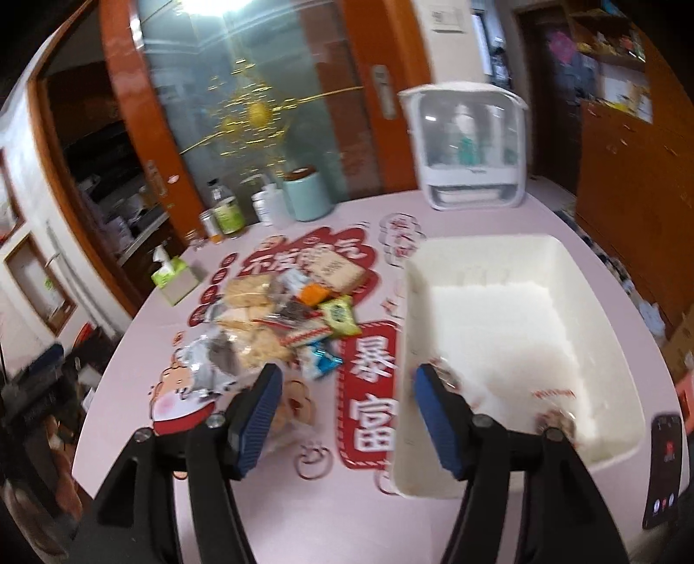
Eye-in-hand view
[request] More than 2 inches wide: is that true of the mint canister at [306, 198]? (yes/no)
[reply] yes
[request] From where this photo was taken, how far away is the white dispenser cabinet at [470, 148] in inches? Round it. Leave out the unit.
[reply] 19
